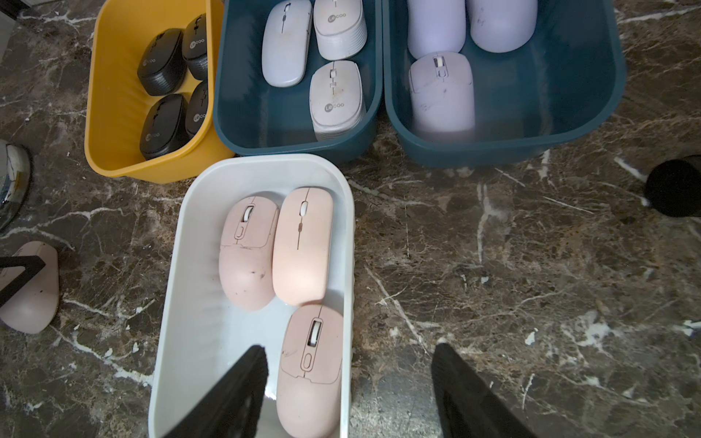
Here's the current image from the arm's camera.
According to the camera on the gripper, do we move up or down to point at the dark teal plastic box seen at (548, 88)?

Up.

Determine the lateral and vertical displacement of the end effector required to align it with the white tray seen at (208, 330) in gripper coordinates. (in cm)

14.4 centimetres left and 11.9 centimetres down.

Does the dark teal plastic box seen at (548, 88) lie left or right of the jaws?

Right.

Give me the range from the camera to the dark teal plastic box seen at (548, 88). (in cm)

Around 23.2 centimetres.

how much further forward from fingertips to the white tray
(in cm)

Around 11.1 centimetres.

